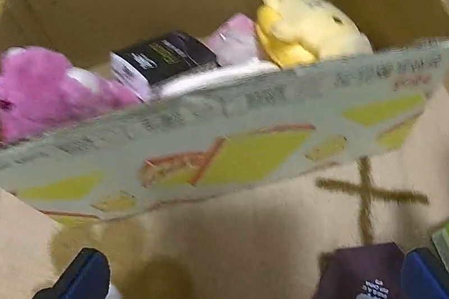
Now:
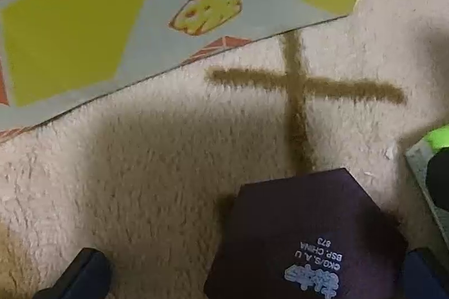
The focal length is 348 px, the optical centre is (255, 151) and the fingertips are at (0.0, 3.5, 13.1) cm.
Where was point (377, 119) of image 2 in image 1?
[412, 214]
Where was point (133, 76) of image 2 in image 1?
[273, 178]
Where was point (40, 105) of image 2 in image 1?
[210, 188]
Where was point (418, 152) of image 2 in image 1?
[439, 235]
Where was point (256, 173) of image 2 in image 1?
[341, 241]
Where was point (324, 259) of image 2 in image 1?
[378, 291]
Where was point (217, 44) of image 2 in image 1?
[324, 165]
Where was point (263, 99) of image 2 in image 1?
[347, 199]
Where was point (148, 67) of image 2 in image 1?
[283, 174]
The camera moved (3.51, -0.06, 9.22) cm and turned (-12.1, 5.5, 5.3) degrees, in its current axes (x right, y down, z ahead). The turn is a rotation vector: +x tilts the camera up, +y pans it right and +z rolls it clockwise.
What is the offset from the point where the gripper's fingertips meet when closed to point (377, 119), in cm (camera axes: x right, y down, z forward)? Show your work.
Match in image 1: (412, 214)
Lens distortion: too large to triangulate
Depth: about 12.5 cm
Right of the camera: about 4.6 cm
Down from the camera: about -1.2 cm
From the fingertips = (right, down, depth) - fingertips = (4.6, -1.2, 12.5) - (0.0, 3.5, 13.1) = (4.6, -4.7, -0.6) cm
If I closed now, would that point be between the fingertips? no
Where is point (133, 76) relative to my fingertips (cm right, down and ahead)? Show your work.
Match in image 1: (273, 178)
Lens distortion: small
Corrected for the turn = (273, 178) rotated by (12.1, -5.5, -5.3) degrees = (239, 104)
Shift in x = 239 - 133 = 106 px
Pixels from centre = 239 - 255 = -16 px
Depth = (focal length * move right - pixels from centre * move ahead) / shift = (348 * 3.51 - (-16) * 9.22) / 106 = (1221.48 - (-147.52)) / 106 = 1369 / 106 = 12.9 cm
Right of the camera: about -4.8 cm
Down from the camera: about -3.0 cm
From the fingertips = (right, down, depth) - fingertips = (-4.8, -3.0, 12.9) - (0.0, 3.5, 13.1) = (-4.8, -6.5, -0.2) cm
If I closed now, would that point be between the fingertips? no
